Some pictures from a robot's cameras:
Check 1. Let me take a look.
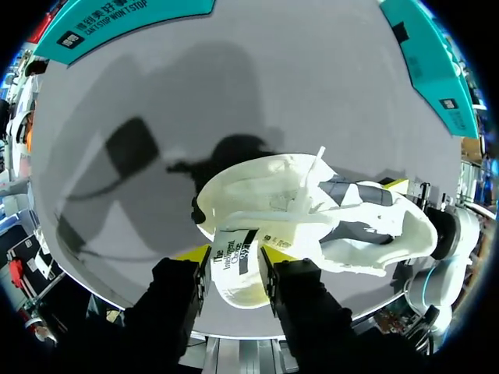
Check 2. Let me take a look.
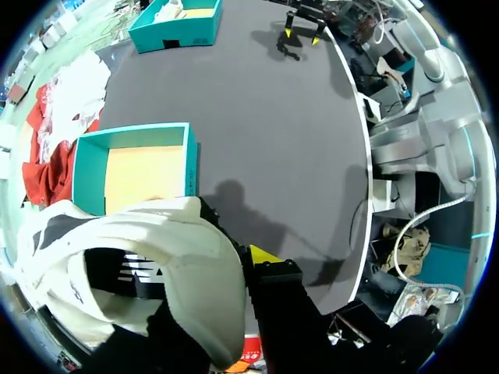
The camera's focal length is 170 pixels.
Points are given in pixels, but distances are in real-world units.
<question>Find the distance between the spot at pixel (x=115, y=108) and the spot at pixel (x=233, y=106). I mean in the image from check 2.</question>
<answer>Approximately 39.6 centimeters</answer>
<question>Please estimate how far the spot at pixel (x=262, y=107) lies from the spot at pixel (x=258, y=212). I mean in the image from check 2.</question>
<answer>Approximately 30.3 centimeters</answer>
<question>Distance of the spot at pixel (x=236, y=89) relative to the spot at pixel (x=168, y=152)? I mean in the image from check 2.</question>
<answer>Approximately 26.8 centimeters</answer>
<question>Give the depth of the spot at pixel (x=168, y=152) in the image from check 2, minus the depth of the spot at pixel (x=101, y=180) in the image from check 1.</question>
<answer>20.6 centimeters</answer>
